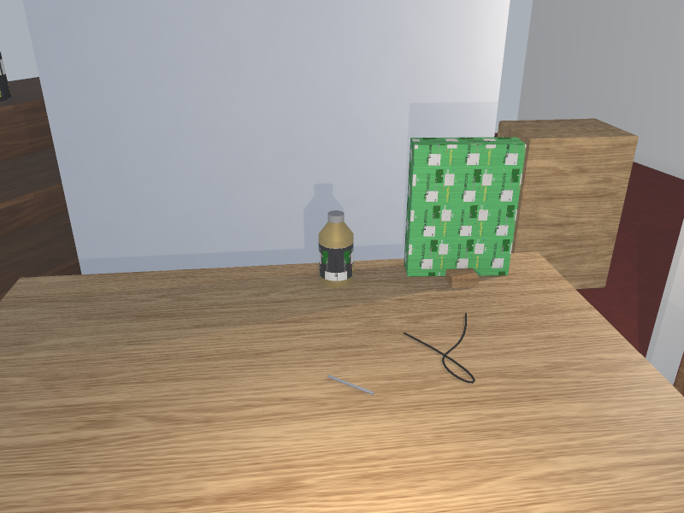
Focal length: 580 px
[INFO] the spot at [527, 222] vs the box near [462, 204] closest: the box near [462, 204]
[INFO] depth to the spot at [102, 30]: 126 centimetres
[INFO] the spot at [427, 167]/the spot at [340, 205] farther from lens: the spot at [340, 205]
[INFO] the spot at [421, 233] z distance from camera: 108 centimetres
[INFO] lens-to-block near [462, 278] distance: 107 centimetres
[INFO] the bottle near [336, 252] distance from lens: 104 centimetres
[INFO] depth difference (the spot at [504, 29] farther than the spot at [106, 446]): 65 centimetres
